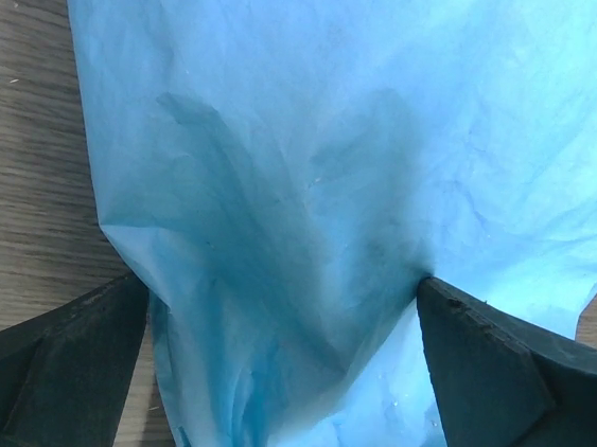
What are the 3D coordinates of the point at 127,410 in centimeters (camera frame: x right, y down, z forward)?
(-5.9, 6.5, 15.6)

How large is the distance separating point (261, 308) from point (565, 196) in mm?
91

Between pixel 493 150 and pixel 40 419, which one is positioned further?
pixel 493 150

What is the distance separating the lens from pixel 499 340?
9.1 centimetres

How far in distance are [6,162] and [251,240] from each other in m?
0.073

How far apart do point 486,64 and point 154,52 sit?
7.3 centimetres

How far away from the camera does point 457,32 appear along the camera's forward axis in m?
0.099

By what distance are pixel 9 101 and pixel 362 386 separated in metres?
0.130

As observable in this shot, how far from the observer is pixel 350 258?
0.114 m

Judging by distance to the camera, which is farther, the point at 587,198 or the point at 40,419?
the point at 587,198

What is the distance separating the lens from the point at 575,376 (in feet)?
0.222

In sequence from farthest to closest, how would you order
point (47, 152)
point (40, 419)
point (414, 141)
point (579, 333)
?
point (579, 333) → point (47, 152) → point (414, 141) → point (40, 419)

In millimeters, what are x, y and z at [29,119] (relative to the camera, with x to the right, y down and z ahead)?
(-74, -29, 124)

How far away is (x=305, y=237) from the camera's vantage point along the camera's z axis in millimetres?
108

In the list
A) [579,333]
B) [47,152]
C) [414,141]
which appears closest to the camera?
[414,141]

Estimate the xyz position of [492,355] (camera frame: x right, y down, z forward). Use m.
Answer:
(0.039, 0.027, 0.094)

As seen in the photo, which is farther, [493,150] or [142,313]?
[142,313]

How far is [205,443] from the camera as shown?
0.131m

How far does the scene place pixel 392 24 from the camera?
0.093 metres

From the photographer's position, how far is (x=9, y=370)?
0.244ft

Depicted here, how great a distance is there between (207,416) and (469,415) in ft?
0.229

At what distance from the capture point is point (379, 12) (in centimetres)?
9.1

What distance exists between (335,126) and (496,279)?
8.4 centimetres
